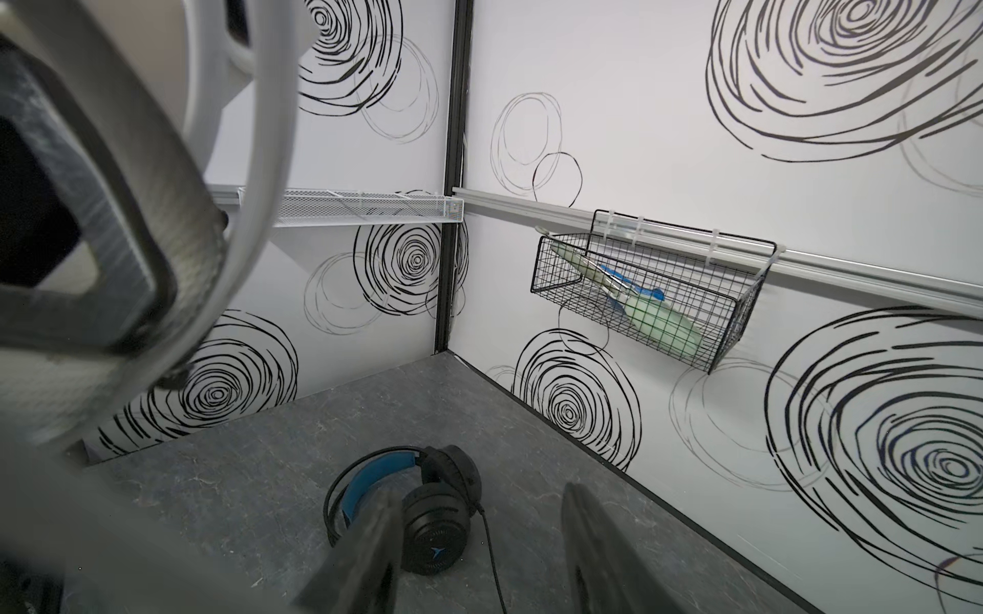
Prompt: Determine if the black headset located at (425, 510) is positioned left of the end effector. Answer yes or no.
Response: yes

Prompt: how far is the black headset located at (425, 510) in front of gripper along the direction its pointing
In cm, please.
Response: 20.9

